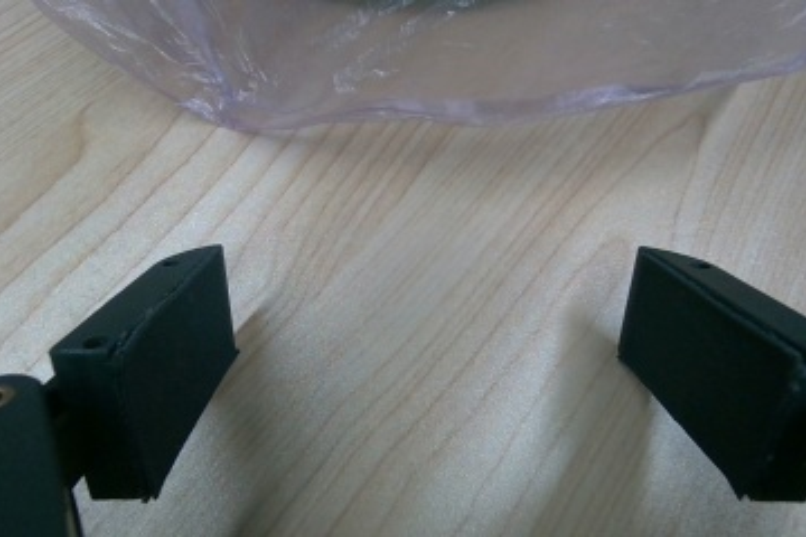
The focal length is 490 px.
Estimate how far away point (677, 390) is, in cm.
7.7
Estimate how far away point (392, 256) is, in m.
0.110
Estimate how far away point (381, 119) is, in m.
0.128
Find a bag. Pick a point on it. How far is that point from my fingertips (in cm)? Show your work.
Where the fingertips would meet: pixel (431, 300), depth: about 11.4 cm
Bag: pixel (442, 68), depth: about 13.7 cm
Ahead = object depth - fingertip depth = 13.7 - 11.4 = 2.3 cm
Right of the fingertips: about 0.5 cm
Down from the fingertips: about -6.4 cm
Straight-line distance = sqrt(ahead^2 + right^2 + down^2) = sqrt(2.3^2 + 0.5^2 + (-6.4)^2) = 6.8 cm
